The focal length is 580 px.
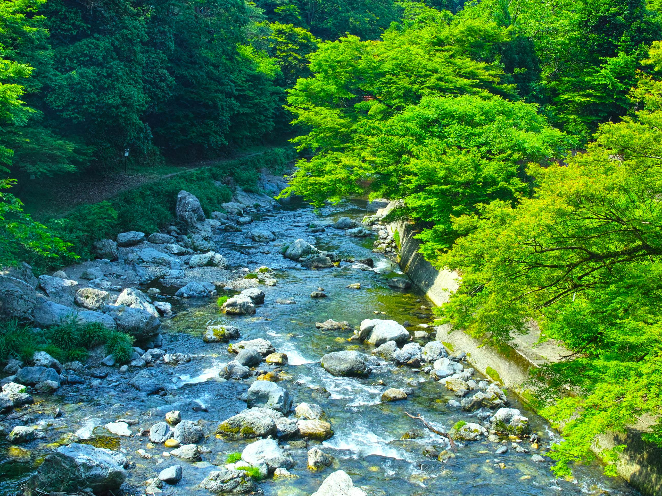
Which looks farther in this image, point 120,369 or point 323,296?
point 323,296

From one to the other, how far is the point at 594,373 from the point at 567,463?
293cm

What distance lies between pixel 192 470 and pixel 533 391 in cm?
677

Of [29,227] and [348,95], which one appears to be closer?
[29,227]

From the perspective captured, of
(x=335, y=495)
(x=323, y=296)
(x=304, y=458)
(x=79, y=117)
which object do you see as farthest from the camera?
(x=79, y=117)

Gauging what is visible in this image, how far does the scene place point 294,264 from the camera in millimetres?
23284

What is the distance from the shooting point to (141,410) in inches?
469

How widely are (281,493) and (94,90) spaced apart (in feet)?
64.5

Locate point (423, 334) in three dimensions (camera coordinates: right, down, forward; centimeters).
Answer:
(263, 246, 1651)

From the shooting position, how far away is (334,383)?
44.3 ft

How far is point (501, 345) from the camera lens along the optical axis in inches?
538

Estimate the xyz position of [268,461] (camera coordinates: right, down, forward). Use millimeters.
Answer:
(-1074, 3696, 10119)

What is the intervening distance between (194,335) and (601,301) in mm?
10703

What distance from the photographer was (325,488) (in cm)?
881

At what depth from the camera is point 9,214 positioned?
14.0m

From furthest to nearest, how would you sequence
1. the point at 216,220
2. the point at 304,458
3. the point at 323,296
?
1. the point at 216,220
2. the point at 323,296
3. the point at 304,458

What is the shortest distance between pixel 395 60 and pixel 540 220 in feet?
64.2

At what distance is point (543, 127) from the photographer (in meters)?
21.9

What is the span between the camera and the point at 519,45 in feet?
101

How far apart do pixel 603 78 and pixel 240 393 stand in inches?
987

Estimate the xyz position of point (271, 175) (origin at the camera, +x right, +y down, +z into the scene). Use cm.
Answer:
(-406, -493, 3936)

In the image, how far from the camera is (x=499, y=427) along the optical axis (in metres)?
11.8

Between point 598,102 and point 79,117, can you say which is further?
point 598,102
